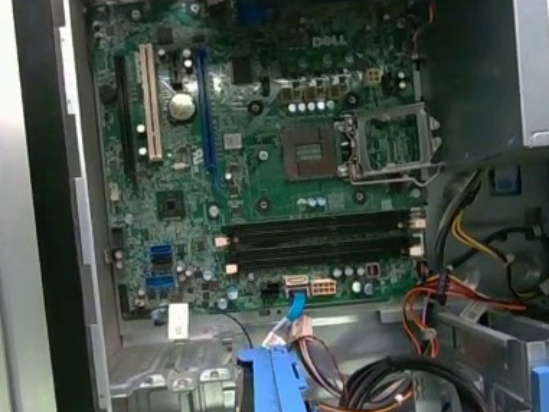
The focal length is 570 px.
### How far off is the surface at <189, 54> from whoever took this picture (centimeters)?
In this image, the depth of the surface at <189, 54> is roughly 43.7 centimeters.

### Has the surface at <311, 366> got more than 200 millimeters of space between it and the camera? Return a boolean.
True

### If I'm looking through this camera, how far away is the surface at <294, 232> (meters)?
The depth of the surface at <294, 232> is 0.442 meters.

